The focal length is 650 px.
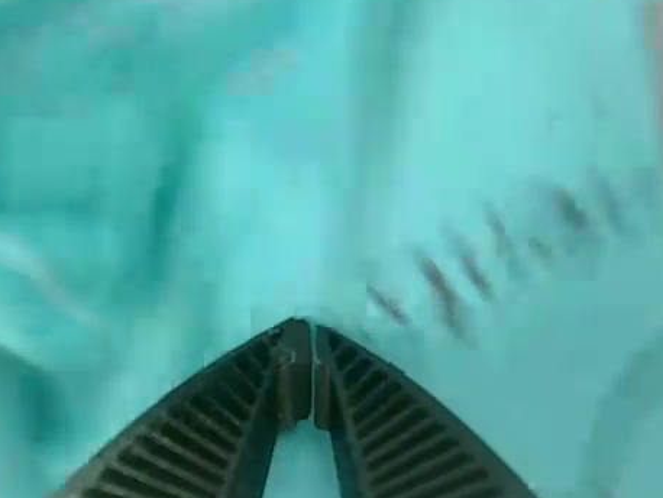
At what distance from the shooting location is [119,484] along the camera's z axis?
0.290 ft

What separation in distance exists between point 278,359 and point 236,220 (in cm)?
2.8

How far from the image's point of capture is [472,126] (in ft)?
0.407

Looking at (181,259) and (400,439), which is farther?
(181,259)

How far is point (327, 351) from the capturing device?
0.123 m

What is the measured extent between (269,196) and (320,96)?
21 mm

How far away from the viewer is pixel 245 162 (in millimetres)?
126

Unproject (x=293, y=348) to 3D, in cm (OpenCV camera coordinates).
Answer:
(-0.7, 1.9, 12.4)

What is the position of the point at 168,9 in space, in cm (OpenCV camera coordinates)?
(-3.0, -4.4, 12.0)

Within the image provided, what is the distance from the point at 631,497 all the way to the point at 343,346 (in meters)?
0.077

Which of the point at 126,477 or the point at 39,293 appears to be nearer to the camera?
the point at 126,477

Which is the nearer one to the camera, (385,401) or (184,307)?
(385,401)

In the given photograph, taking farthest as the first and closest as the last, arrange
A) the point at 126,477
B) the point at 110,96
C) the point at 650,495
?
the point at 650,495, the point at 110,96, the point at 126,477

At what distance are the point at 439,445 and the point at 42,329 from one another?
0.268 ft

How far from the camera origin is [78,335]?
0.133 m

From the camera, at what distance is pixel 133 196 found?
0.421ft

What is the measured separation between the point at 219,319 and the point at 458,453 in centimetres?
5.8

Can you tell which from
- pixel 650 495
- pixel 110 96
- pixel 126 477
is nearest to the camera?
pixel 126 477

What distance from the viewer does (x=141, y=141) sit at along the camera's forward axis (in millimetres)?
126

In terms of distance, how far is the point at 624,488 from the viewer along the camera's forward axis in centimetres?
14.3

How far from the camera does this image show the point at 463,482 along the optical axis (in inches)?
3.50

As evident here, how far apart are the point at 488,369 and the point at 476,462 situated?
0.046 meters

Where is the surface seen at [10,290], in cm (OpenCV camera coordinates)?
(-6.2, 0.8, 13.0)
